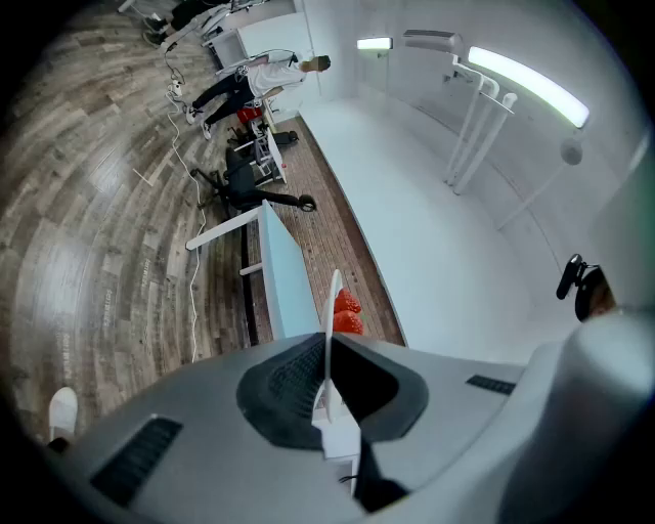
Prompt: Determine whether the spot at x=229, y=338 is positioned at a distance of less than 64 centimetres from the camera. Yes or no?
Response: No.

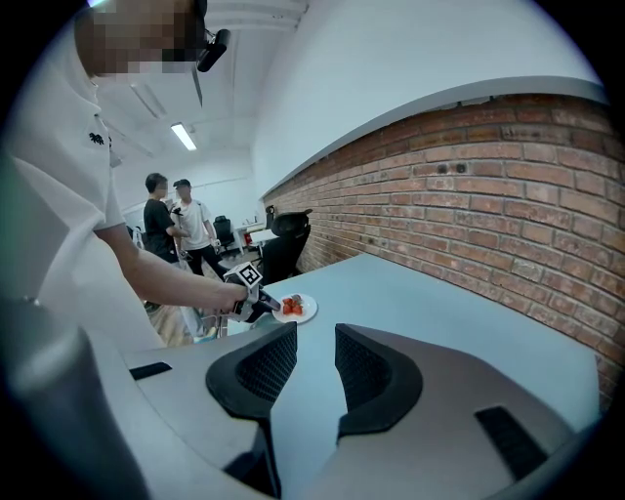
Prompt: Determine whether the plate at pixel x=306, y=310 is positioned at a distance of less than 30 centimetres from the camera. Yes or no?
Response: No.

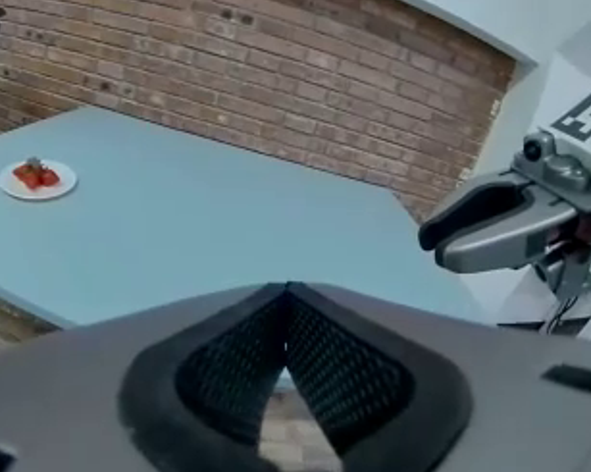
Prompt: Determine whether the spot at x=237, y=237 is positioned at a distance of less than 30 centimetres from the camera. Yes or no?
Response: No.

